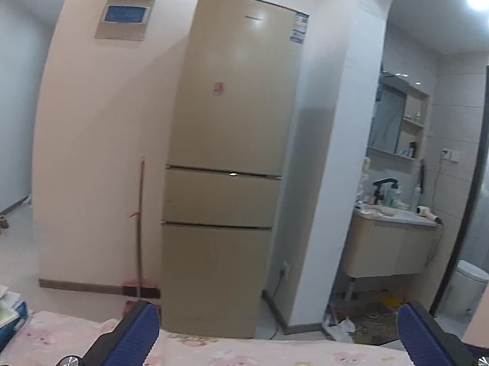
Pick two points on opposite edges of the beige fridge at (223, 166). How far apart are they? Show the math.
Actual span ~ 51.0 cm
Endpoints: (167, 157), (280, 176)
Span in the image = sqrt((280 - 167)**2 + (176 - 157)**2) = 115 px
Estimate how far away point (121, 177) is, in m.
1.465
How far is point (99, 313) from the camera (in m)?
1.419
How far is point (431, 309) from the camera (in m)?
2.058
